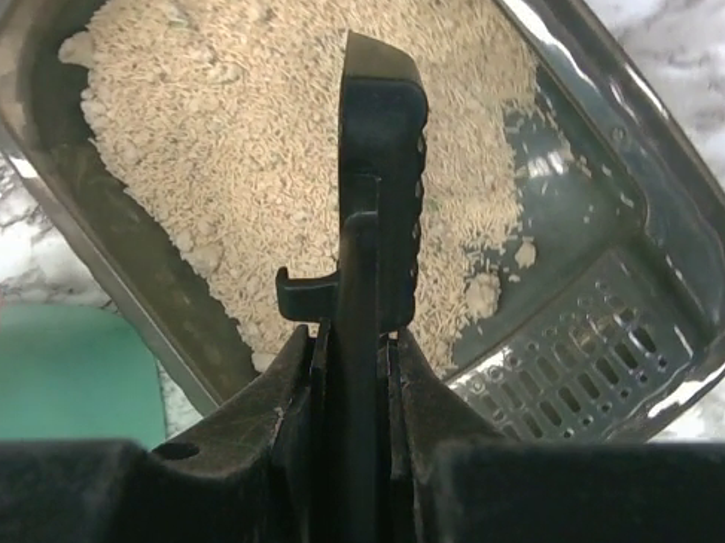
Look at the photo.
Pixel 207,335 has a depth from the camera of 335 mm.
Relative to the camera, pixel 104,240 sits at a depth of 316 mm.
Pixel 179,76 lies at roughly 341 mm from the camera.
The distance from the camera to pixel 506,78 is 301 mm.
As the crow flies, pixel 179,76 to pixel 627,264 is 265 mm.
The straight-line distance between pixel 320,137 and pixel 715,133 is 205 mm.
When pixel 715,133 and pixel 627,264 are compared by distance to the camera, the closer is pixel 627,264.
